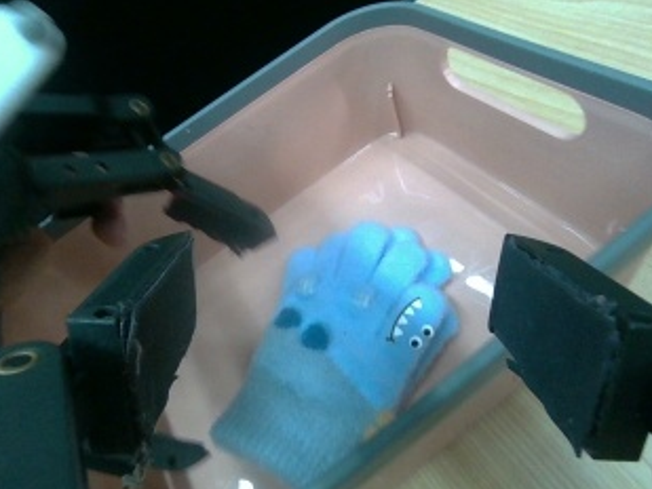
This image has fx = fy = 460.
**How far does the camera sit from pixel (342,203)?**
11.5 inches

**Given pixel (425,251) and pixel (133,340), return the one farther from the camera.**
Pixel (425,251)

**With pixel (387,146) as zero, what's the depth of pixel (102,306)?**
-9.6 inches

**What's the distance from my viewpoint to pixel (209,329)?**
10.5 inches

